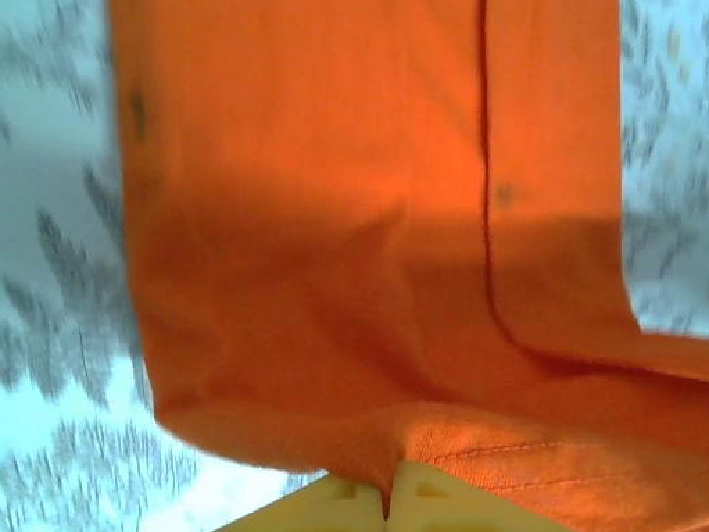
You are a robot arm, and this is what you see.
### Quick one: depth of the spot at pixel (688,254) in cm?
About 31.2 centimeters

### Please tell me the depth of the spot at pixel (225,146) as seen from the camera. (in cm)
About 18.1 centimeters

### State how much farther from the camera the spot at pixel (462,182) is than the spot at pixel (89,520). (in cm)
About 6.5 centimeters

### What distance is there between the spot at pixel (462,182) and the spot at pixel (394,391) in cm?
About 9.2 centimeters

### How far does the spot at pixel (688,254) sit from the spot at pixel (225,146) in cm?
About 27.6 centimeters

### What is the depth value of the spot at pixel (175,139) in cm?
About 17.2 centimeters

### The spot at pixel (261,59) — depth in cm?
About 18.6 centimeters

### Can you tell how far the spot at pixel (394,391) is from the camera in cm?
About 20.2 centimeters

